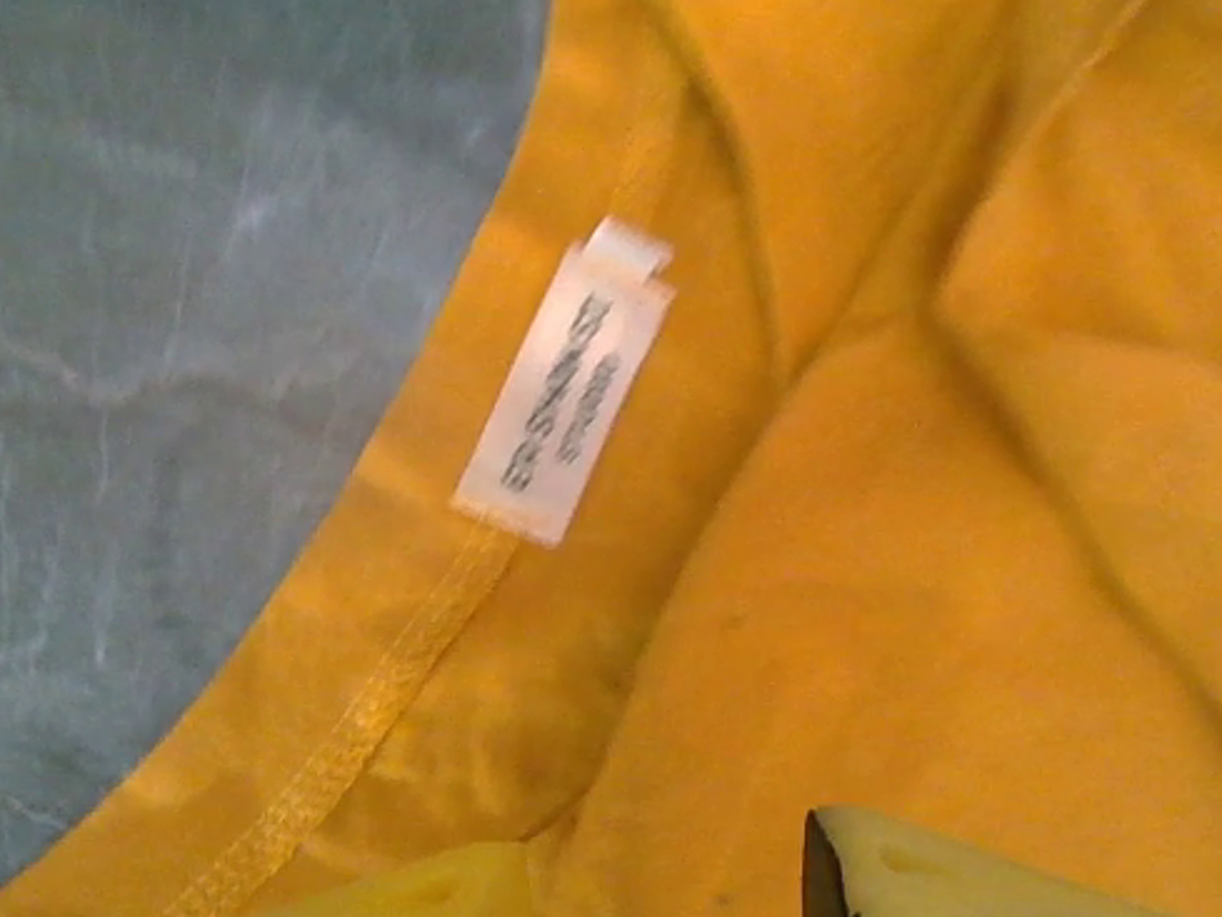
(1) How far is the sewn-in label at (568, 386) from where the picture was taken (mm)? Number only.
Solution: 144
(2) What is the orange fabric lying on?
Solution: A grey, streaked surface
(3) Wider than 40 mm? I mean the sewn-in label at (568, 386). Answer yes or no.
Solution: no
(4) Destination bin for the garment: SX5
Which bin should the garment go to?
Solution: The garment should go to bin SX5.
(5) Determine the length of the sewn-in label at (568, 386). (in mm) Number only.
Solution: 48
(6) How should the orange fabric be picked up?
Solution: Pinch a fold of the cloth gently and lift it slowly so it doesn't snag or stretch.
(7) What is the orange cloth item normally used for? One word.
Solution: Wearing
